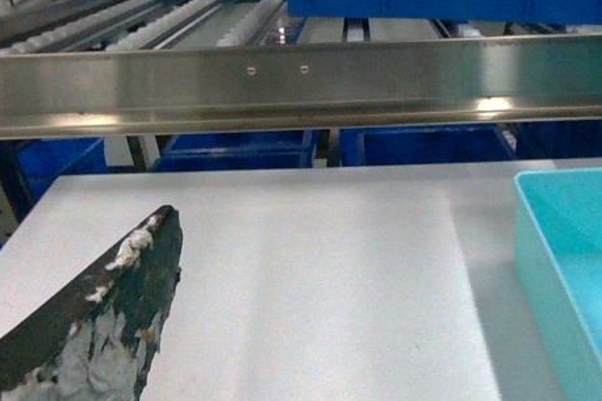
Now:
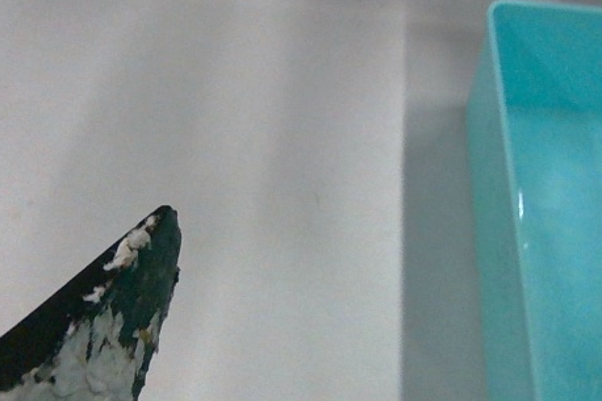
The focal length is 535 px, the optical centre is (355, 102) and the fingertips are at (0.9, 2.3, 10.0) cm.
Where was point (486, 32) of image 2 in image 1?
[517, 196]
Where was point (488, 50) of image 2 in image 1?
[523, 208]
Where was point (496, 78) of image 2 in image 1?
[535, 227]
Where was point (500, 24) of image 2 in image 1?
[526, 189]
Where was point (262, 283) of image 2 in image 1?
out of view
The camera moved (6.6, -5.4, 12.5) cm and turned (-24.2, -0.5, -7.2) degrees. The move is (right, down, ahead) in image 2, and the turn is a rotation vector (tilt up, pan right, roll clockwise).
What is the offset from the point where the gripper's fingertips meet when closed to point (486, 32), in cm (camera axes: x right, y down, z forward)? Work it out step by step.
Same point in image 1: (517, 196)
Lens distortion: small
Without the rotation = (517, 196) rotated by (24.2, 0.5, 7.2) degrees = (525, -13)
Parallax in y = -13 - 32 = -45 px
Pixels from centre = -13 - 102 = -115 px
Depth = (focal length × move down - pixels from centre × move ahead) / parallax = (535 × (-5.4) - (-115) × 12.5) / (-45) = (-2889 - (-1437.5)) / (-45) = -1451.5 / (-45) = 32.3 cm
Right of the camera = (x - centre x) × depth / focal length = (486 - 355) × 32.3 / 535 = 7.9 cm
Down from the camera = (y - centre y) × depth / focal length = (32 - 102) × 32.3 / 535 = -4.2 cm
From the fingertips = (right, down, depth) - fingertips = (7.9, -4.2, 32.3) - (0.9, 2.3, 10.0) = (7.0, -6.5, 22.3) cm
Between the fingers? no
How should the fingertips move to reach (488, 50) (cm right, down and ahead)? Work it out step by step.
Same point in image 1: (523, 208)
Lens distortion: small
Without the rotation = (523, 208) rotated by (24.2, 0.5, 7.2) degrees = (528, 0)
Parallax in y = 0 - 50 = -50 px
Pixels from centre = 0 - 102 = -102 px
Depth = (focal length × move down - pixels from centre × move ahead) / parallax = (535 × (-5.4) - (-102) × 12.5) / (-50) = (-2889 - (-1275)) / (-50) = -1614 / (-50) = 32.3 cm
Right of the camera = (x - centre x) × depth / focal length = (488 - 355) × 32.3 / 535 = 8.0 cm
Down from the camera = (y - centre y) × depth / focal length = (50 - 102) × 32.3 / 535 = -3.1 cm
From the fingertips = (right, down, depth) - fingertips = (8.0, -3.1, 32.3) - (0.9, 2.3, 10.0) = (7.1, -5.4, 22.3) cm
Between the fingers? no
